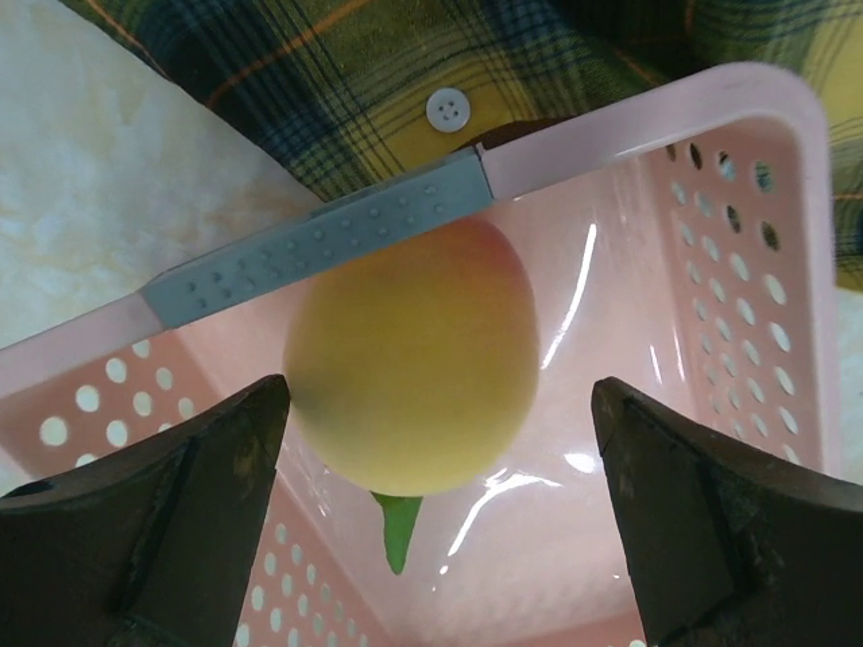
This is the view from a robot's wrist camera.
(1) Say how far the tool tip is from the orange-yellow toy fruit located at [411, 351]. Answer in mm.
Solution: 22 millimeters.
